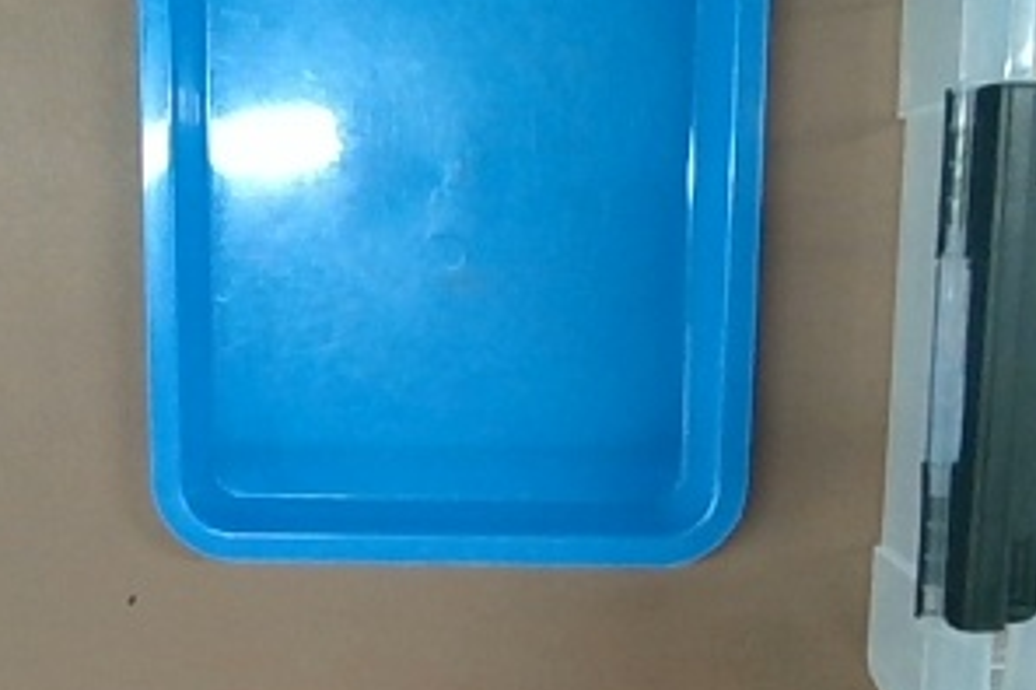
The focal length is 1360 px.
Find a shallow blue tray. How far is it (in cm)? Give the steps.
Pixel: (456, 8)
Edges: (145, 164), (761, 164)
Span in the image = 761 - 145 = 616 px
Physical span ≈ 26.5 cm
Distance from the camera = focal length × physical span / span in the image = 1360 × 26.5 / 616 = 58.5 cm
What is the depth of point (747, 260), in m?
0.586
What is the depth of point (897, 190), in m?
0.597
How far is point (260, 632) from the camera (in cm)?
64.8
